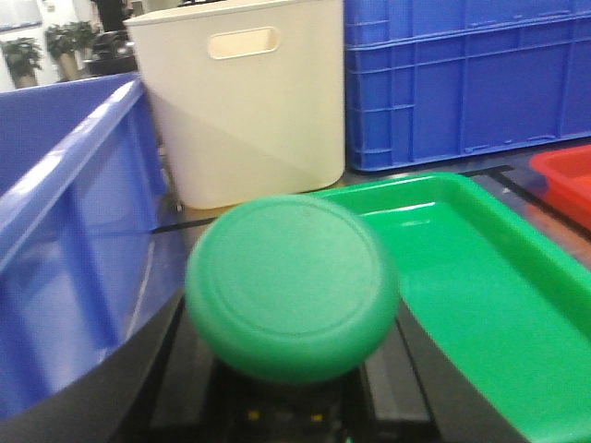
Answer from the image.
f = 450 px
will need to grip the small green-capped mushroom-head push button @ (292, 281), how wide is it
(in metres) approx. 0.036 metres
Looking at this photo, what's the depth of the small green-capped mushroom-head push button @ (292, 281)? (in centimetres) approx. 7.6 centimetres
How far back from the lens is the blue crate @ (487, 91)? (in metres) approx. 0.583 metres
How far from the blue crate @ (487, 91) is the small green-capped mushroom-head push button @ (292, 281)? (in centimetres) approx. 58.6 centimetres
